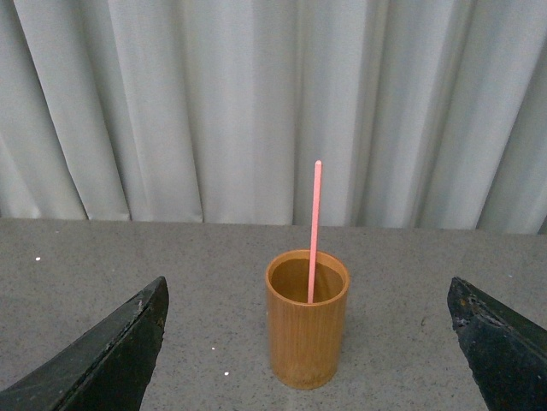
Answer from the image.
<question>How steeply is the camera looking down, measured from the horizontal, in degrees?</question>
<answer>30 deg</answer>
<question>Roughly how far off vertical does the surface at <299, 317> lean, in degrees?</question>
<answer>2 deg</answer>
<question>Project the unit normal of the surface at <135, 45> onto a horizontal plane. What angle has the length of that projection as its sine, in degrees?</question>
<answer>90 deg</answer>
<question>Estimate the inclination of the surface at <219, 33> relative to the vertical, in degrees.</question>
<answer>1 deg</answer>
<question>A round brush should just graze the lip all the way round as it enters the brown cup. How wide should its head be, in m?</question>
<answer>0.075 metres</answer>
